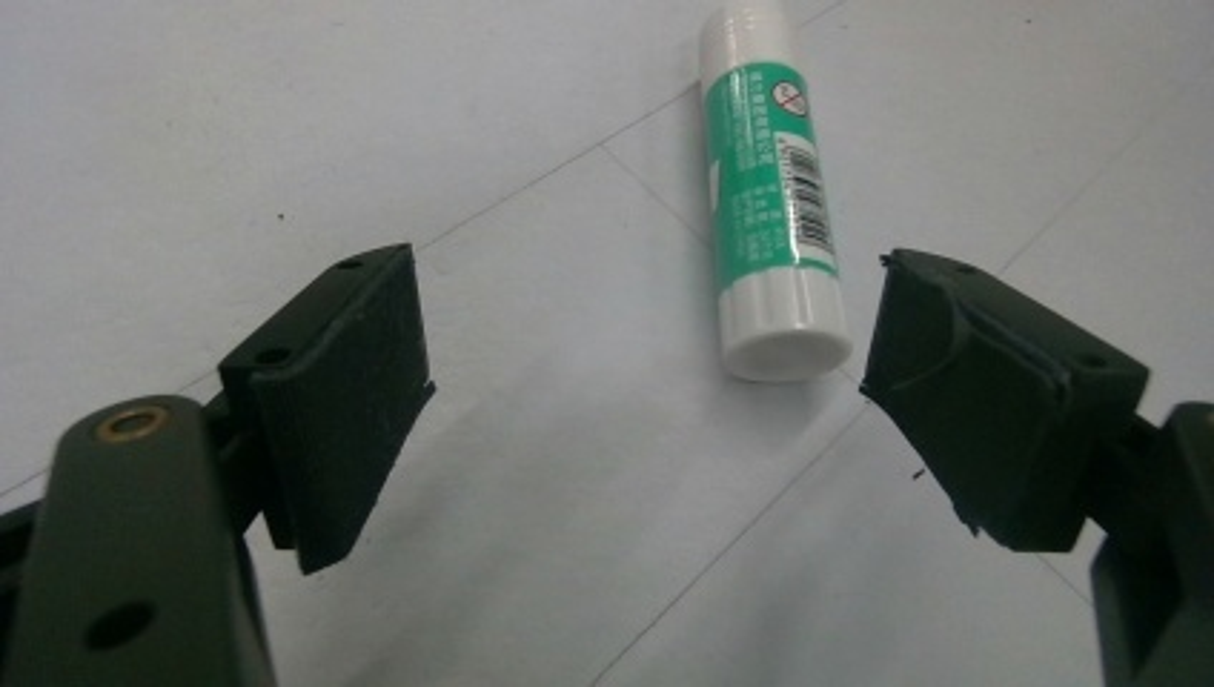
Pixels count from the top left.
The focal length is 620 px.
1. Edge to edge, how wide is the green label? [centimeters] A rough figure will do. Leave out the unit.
2
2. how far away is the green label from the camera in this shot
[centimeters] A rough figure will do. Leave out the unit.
13
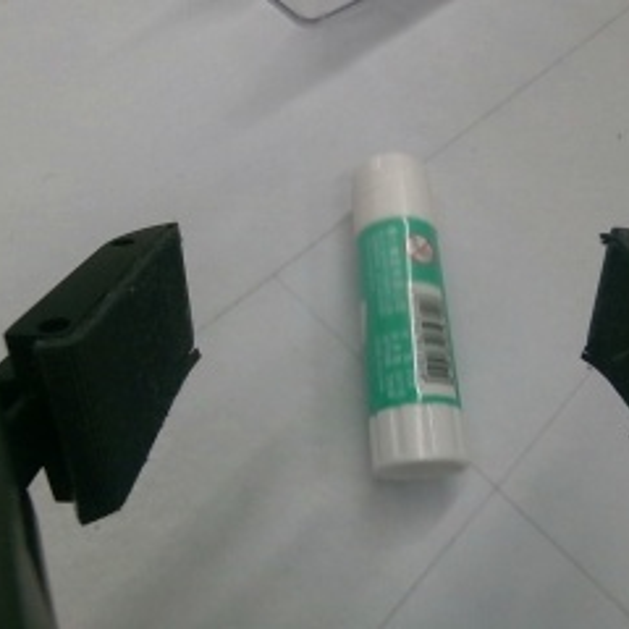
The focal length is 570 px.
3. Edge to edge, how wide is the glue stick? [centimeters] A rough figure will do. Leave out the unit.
2
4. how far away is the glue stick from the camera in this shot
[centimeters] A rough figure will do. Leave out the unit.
15
